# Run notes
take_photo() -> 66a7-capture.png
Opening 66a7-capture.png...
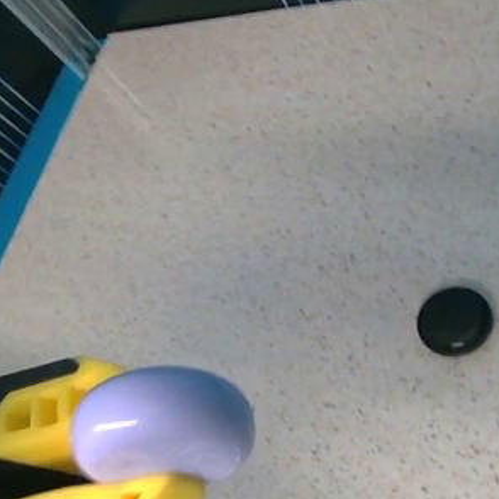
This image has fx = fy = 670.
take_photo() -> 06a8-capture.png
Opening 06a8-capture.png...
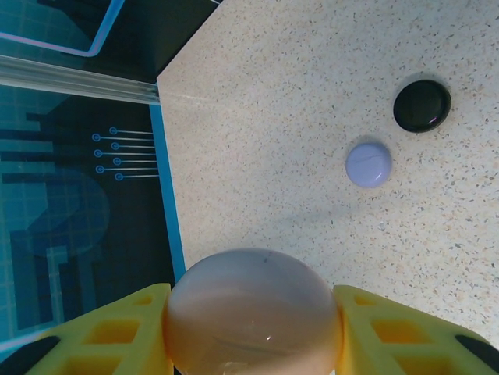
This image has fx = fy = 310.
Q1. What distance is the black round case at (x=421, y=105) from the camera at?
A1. That's 28.3 cm.

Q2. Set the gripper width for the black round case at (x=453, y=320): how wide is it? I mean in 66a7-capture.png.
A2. About 4.9 cm.

